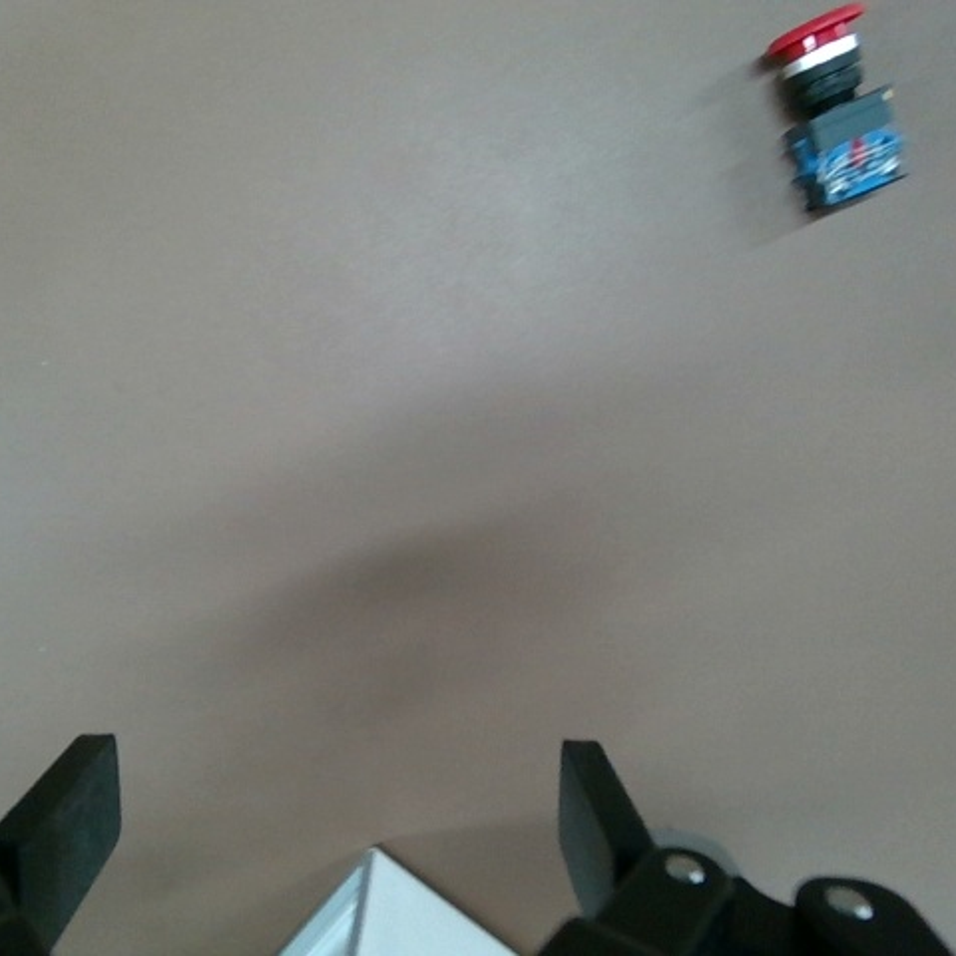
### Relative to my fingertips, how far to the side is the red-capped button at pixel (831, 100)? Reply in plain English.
For the fingers to line up with the red-capped button at pixel (831, 100), the hand should shift 20.5 cm to the right.

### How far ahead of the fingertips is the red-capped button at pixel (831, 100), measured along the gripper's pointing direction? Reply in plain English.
The remaining forward travel before the fingers are even with the red-capped button at pixel (831, 100) is 19.8 cm.

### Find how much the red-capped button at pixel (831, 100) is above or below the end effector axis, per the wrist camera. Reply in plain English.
In the gripper frame, the red-capped button at pixel (831, 100)'s up/down displacement from the approach line is 20.7 cm up.

